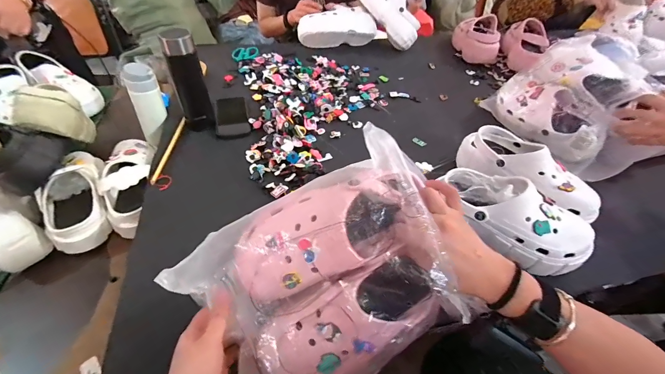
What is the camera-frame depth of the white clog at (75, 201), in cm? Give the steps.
Edges: (73, 152), (73, 254)
True size across the view ≈ 21.0 cm
Apparent size = 254 - 152 = 102 px
Focal length ≈ 310 px
Distance from the camera = focal length · true size / apparent size = 310 · 21.0 / 102 = 63.8 cm
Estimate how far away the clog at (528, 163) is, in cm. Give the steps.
Edges: (462, 141), (601, 199)
True size across the view ≈ 29.4 cm
Apparent size = √((601 - 462)² + (199 - 141)²) = 151 px
Distance from the camera = focal length · true size / apparent size = 310 · 29.4 / 151 = 60.4 cm
